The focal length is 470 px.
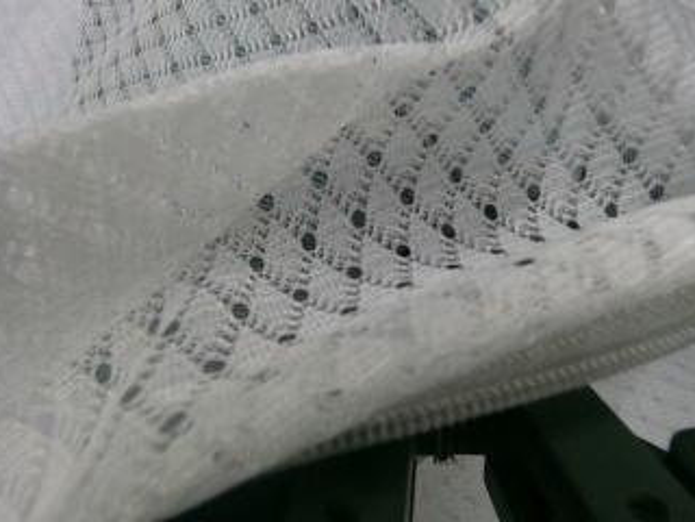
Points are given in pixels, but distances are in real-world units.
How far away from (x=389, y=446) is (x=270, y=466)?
0.02m

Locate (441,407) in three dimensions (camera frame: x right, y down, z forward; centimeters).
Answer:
(1.3, 2.0, 6.2)

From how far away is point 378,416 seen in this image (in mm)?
61

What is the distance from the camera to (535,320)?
0.06 m

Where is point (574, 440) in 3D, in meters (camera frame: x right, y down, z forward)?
(0.029, 0.023, 0.057)

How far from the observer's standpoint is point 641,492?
0.160 ft

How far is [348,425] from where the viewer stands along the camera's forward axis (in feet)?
0.20

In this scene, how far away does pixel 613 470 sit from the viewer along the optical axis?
0.05m

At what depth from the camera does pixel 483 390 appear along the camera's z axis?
0.06 metres

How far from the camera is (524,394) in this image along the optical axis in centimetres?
6.5

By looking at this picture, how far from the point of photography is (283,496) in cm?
5.6

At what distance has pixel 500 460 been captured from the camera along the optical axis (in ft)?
0.24

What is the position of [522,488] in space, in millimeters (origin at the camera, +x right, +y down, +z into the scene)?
(25, 33, 66)
